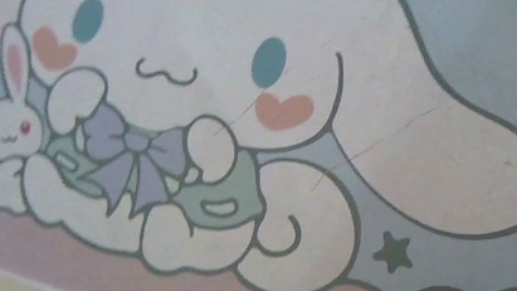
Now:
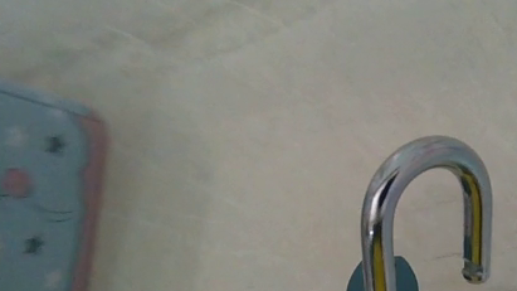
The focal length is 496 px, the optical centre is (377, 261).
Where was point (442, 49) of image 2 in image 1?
out of view
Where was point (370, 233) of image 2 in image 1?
moved
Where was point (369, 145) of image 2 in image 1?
out of view
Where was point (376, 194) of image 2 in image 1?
moved
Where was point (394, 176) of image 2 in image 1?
moved
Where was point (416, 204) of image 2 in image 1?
out of view
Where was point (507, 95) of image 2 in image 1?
out of view
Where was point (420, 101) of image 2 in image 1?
out of view
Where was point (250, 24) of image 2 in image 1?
out of view
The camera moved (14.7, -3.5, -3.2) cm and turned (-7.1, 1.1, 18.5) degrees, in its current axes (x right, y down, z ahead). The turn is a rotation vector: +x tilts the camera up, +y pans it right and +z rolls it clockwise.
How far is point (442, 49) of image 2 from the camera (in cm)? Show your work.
Match in image 1: out of view, so can't triangulate
Depth ≈ 15.0 cm
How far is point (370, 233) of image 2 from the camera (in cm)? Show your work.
Match in image 1: it moved, so can't triangulate
Depth ≈ 6.8 cm
